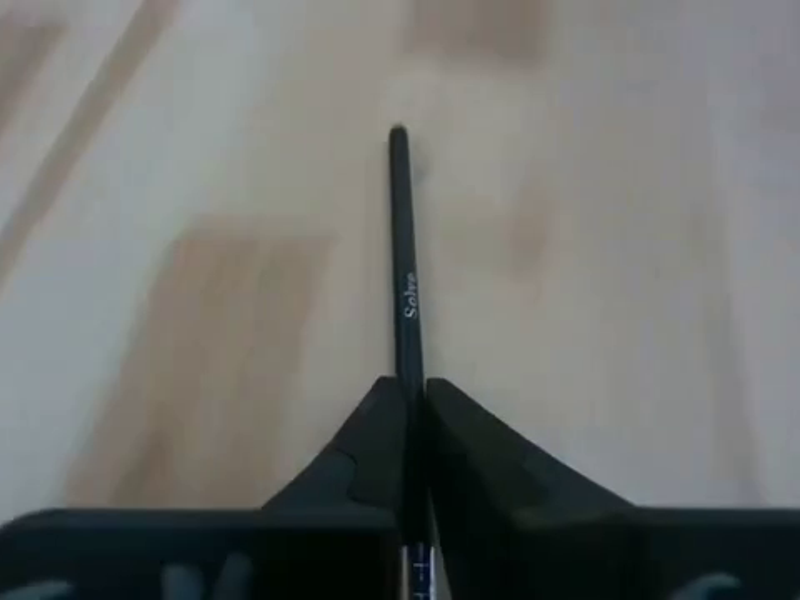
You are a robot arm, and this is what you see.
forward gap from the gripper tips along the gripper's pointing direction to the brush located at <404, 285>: 8 mm.
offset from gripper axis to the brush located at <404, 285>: Left 2 mm and up 20 mm.
